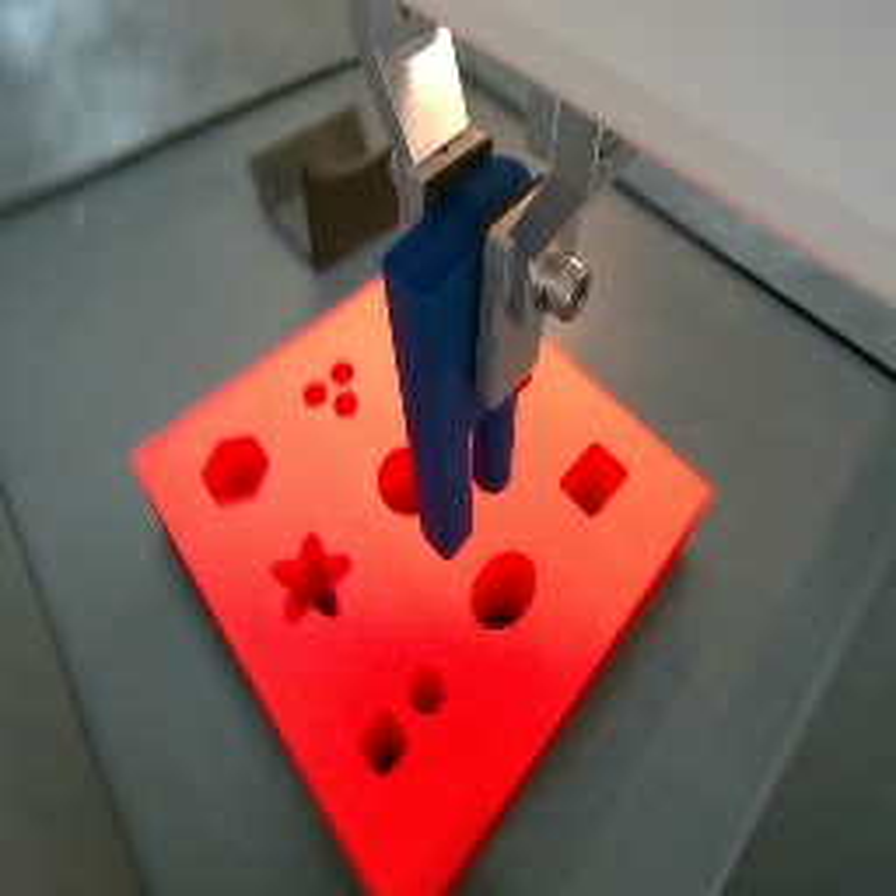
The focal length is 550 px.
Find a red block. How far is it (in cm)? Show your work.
Pixel: (250, 526)
Edges: (258, 695), (634, 421)
Size in pixels = √((634 − 258)² + (695 − 421)²) = 465 px
True size ≈ 23.1 cm
Distance from the camera = focal length × true size ÷ size in pixels = 550 × 23.1 ÷ 465 = 27.3 cm
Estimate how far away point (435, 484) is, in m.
0.163
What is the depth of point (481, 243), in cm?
12.1
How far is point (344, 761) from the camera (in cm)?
22.8
